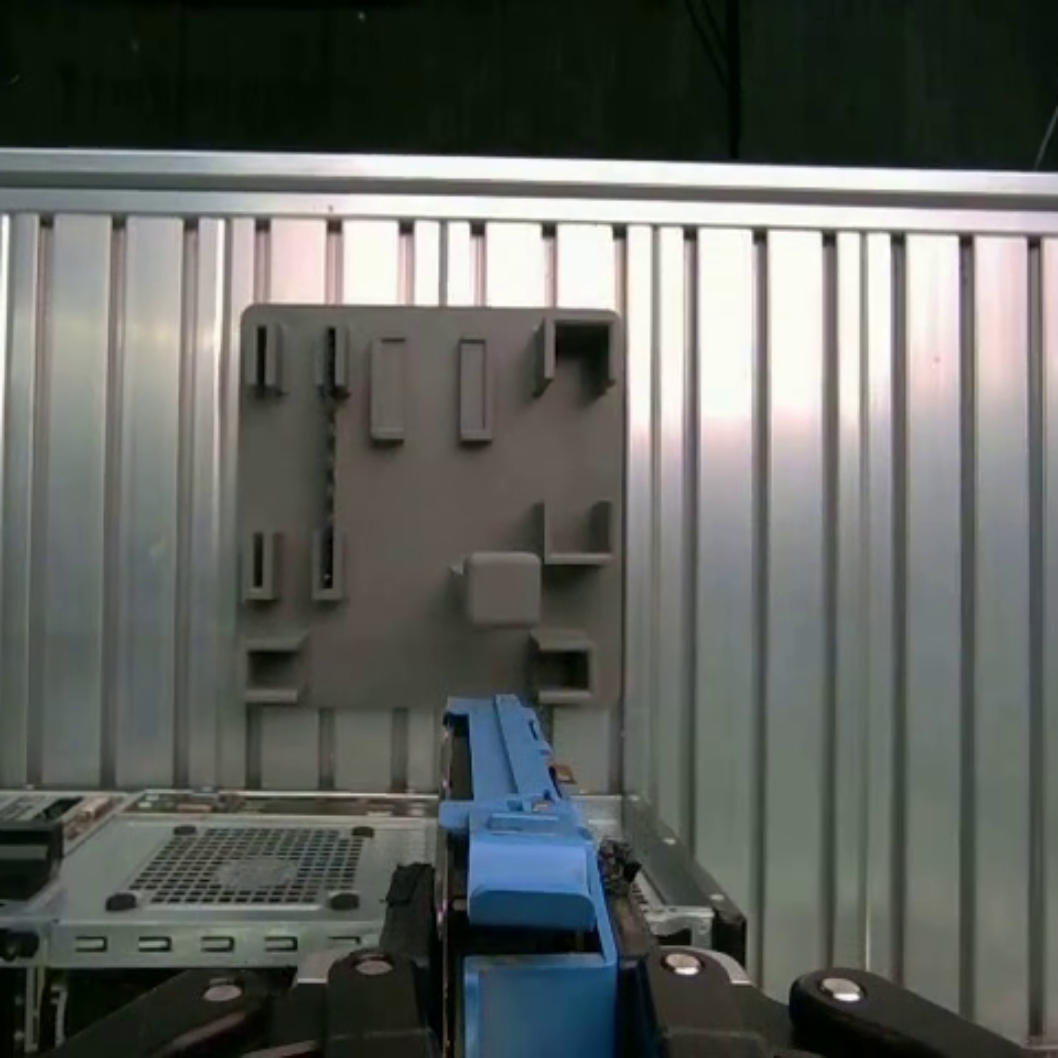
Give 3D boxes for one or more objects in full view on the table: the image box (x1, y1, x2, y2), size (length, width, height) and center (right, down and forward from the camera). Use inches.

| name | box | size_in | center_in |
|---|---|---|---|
| gray plastic fixture board | [240, 306, 626, 710] | [8.3, 8.0, 5.7] | [-1.7, -0.5, 15.9] |

